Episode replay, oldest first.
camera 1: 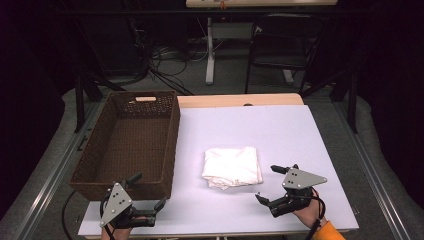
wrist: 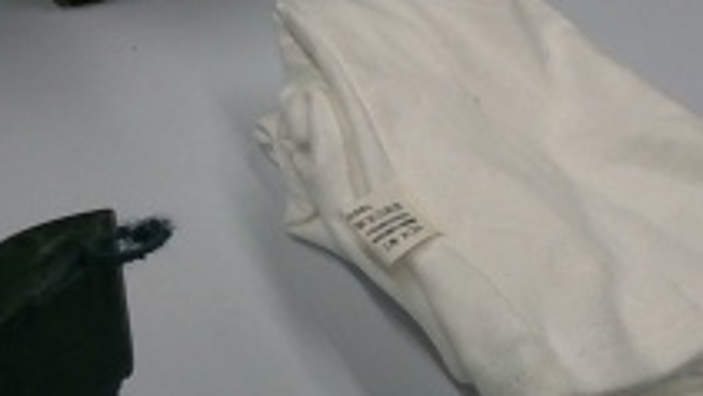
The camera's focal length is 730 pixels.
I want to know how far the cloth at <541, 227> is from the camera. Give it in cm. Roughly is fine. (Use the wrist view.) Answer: 19 centimeters
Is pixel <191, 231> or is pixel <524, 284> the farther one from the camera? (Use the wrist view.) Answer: pixel <191, 231>
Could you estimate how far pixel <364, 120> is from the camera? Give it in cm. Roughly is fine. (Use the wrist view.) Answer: 21 centimeters
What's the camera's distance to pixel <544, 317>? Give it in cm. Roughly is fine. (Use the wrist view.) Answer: 17 centimeters
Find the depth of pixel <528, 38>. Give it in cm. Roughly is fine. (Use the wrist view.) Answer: 27 centimeters
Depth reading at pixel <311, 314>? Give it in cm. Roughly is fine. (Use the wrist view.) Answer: 22 centimeters
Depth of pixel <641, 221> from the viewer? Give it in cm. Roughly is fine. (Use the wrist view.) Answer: 21 centimeters
